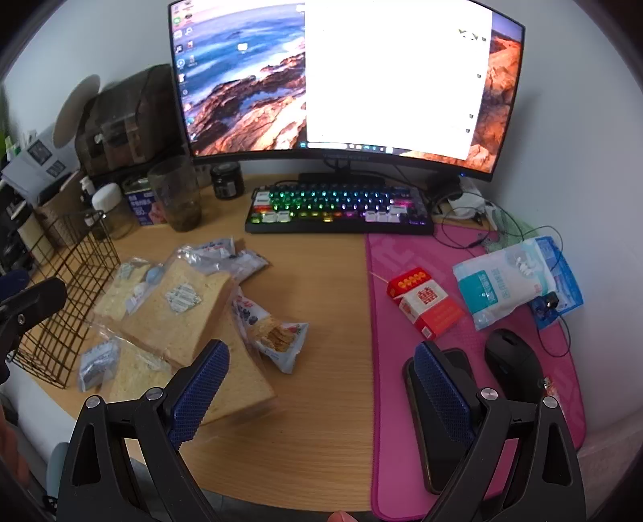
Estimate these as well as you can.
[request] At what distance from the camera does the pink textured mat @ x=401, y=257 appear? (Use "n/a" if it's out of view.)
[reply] around 0.356 meters
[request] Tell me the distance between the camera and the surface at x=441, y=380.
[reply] around 0.082 meters
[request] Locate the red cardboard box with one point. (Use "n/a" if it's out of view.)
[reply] x=426, y=302
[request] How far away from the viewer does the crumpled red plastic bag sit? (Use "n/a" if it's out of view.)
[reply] n/a
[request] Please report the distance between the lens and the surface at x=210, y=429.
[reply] around 0.194 meters
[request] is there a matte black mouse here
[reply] yes
